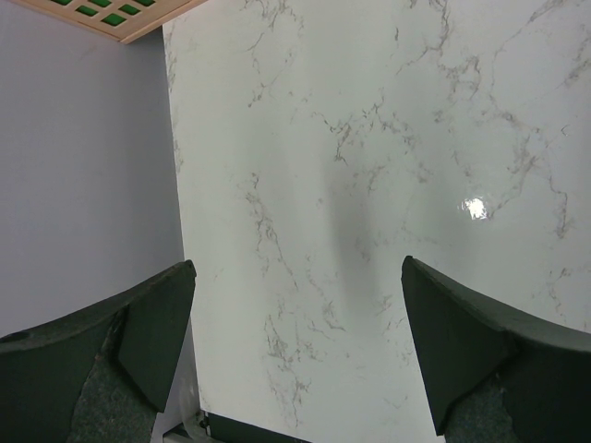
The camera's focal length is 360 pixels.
Operator check: the peach plastic organiser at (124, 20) left or right of TCP?
[1] left
[2] right
[1]
What is the remaining forward travel for the fingers to reach the peach plastic organiser?
[1] 257 mm
[2] 544 mm
[1]
